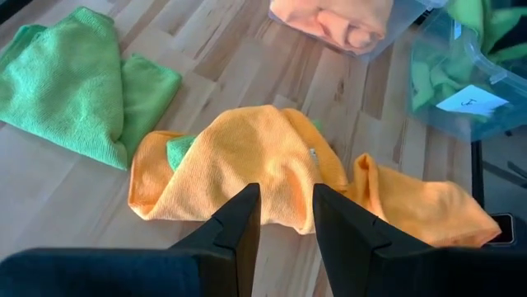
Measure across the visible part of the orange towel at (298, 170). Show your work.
Actual span ≈ 45.8 cm
Edge pixels: (135, 155), (459, 186)
Span in the image = sqrt((459 - 135)^2 + (186 - 155)^2) = 325 px
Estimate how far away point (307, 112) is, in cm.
41.3
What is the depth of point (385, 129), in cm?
44.1
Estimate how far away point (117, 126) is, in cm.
29.7
